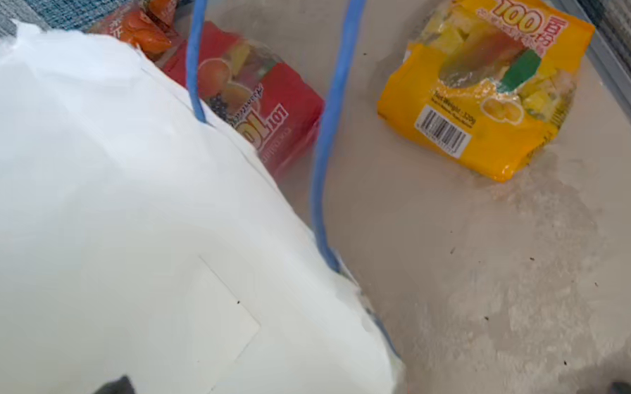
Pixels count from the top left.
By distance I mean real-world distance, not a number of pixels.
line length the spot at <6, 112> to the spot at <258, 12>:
348 millimeters
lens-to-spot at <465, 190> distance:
414 millimeters
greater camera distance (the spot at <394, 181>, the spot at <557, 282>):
The spot at <394, 181>
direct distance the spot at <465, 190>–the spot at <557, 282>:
102 millimeters
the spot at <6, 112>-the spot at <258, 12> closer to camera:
The spot at <6, 112>
